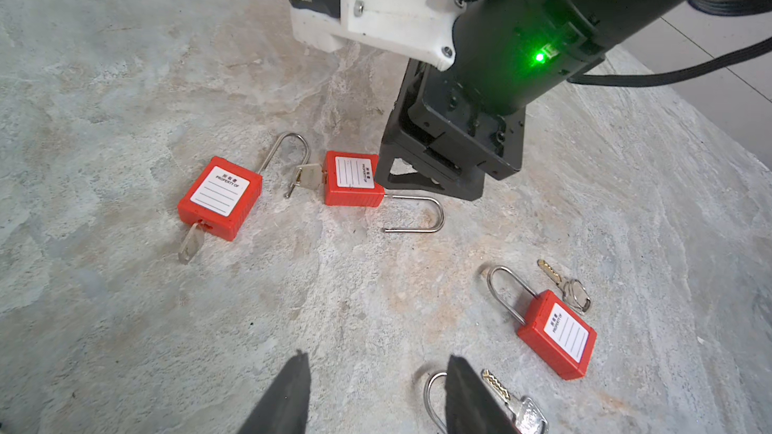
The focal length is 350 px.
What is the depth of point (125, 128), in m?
0.274
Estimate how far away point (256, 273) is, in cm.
24.3
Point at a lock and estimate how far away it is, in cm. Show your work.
Location: (553, 329)
Edges: (521, 339), (560, 299)
Size in the image = sqrt((560 - 521)^2 + (339 - 299)^2) = 56 px
True size: about 4.2 cm
Depth = focal length * true size / size in the image = 350 * 4.2 / 56 = 26.2 cm
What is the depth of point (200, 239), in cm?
23.8
